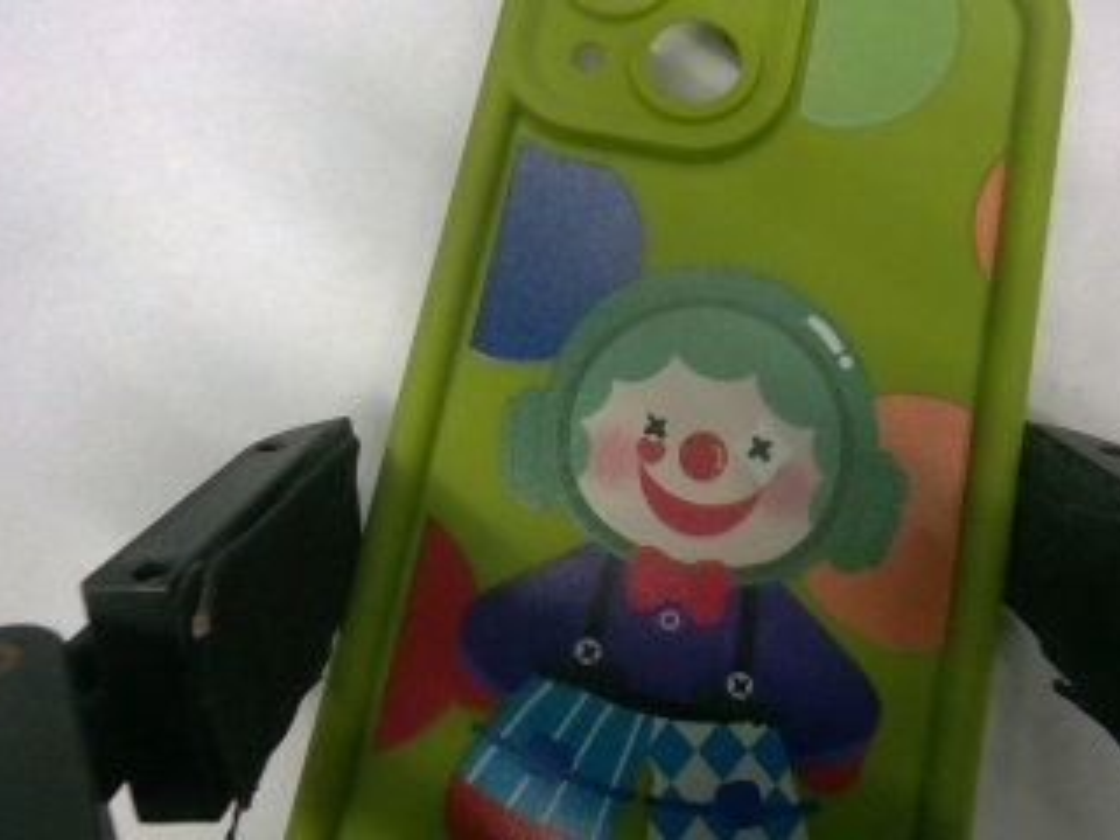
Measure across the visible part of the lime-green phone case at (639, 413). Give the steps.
True span ≈ 7.4 cm
Edges: (404, 385), (1012, 458)
Span in pixels = sqrt((1012 - 404)^2 + (458 - 385)^2) = 612 px
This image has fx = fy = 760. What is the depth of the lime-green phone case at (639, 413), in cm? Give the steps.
Depth = focal length * true span / span in pixels = 760 * 7.4 / 612 = 9.2 cm
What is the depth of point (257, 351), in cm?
11.1
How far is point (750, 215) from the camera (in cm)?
9.8
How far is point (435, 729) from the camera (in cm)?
9.0
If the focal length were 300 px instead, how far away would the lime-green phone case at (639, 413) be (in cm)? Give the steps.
Depth = focal length * true span / span in pixels = 300 * 7.4 / 612 = 3.6 cm
